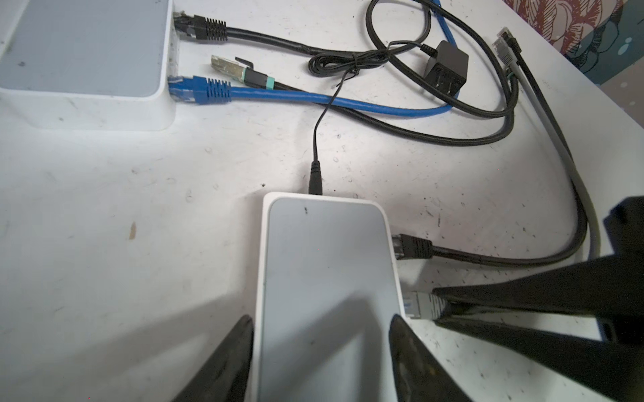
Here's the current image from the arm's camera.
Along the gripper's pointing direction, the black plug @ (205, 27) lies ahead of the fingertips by fourteen centimetres.
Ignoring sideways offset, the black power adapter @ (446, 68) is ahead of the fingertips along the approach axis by nineteen centimetres.
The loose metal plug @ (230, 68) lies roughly sixteen centimetres from the fingertips.
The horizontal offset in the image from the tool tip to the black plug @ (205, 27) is eight centimetres to the left.
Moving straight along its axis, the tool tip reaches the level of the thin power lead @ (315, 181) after seven centimetres.
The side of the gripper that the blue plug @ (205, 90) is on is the left.
